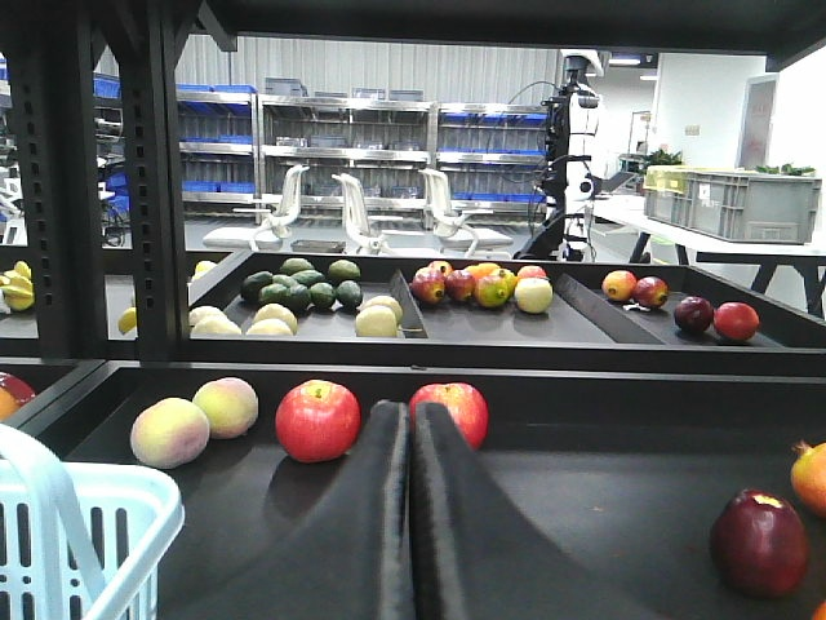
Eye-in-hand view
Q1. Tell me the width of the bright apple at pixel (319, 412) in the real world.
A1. About 9.7 cm.

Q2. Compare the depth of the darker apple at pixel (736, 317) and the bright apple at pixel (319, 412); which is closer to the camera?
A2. The bright apple.

